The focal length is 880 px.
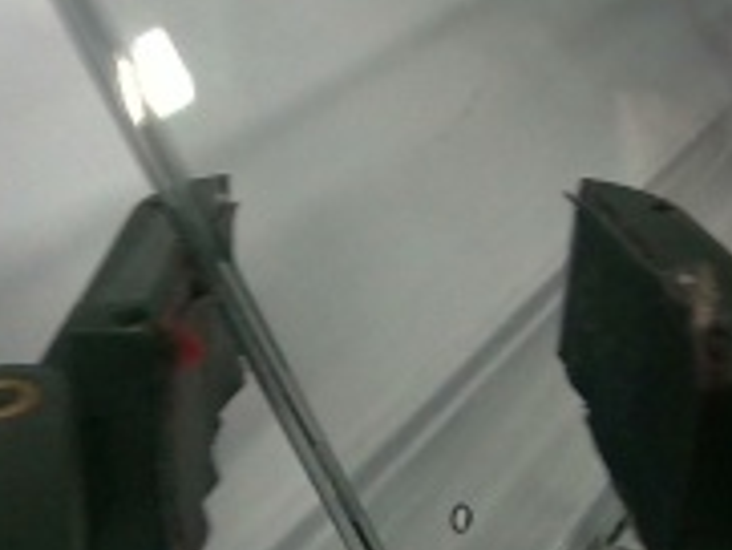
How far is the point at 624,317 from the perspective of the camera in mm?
85

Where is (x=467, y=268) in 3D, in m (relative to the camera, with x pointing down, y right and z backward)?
(-0.001, 0.020, -0.177)

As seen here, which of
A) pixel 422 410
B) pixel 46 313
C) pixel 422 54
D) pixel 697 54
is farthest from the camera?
pixel 697 54

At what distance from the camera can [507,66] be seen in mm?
205

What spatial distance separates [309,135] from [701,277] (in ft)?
0.344

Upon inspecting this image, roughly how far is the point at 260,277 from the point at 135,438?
85mm

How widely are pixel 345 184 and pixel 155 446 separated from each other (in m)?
0.107

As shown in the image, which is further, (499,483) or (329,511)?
(499,483)

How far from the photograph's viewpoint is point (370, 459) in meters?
0.148

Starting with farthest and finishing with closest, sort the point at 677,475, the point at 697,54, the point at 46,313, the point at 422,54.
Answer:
the point at 697,54 > the point at 422,54 > the point at 46,313 > the point at 677,475

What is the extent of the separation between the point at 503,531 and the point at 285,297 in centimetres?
5.5

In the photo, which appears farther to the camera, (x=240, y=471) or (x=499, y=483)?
(x=499, y=483)

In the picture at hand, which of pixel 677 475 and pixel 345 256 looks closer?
pixel 677 475

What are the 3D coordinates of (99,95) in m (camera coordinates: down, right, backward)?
(-0.032, -0.048, -0.154)

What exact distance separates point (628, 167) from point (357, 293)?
0.084 metres

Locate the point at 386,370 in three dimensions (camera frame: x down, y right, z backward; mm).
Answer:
(17, 3, -160)

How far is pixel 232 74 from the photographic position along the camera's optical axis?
170mm

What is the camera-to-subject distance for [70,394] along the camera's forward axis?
0.231ft

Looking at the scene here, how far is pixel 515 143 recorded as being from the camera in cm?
19.7

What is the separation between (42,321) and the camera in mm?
135

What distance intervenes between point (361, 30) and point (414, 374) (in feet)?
0.251

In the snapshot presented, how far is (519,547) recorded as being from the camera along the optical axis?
6.00 inches

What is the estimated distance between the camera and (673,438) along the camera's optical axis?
0.252 feet
